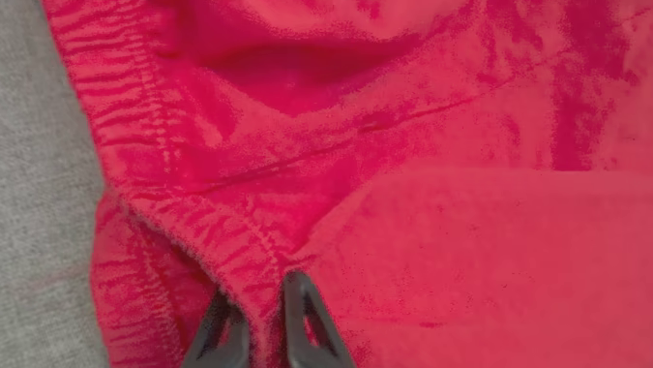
Looking through the camera, the elastic waistband located at [203, 234] is about ten centimetres away.
The actual distance between point [273, 302] and the elastic waistband located at [203, 234] is close to two centimetres.
The distance from the camera to point [10, 169] is eleven centimetres.
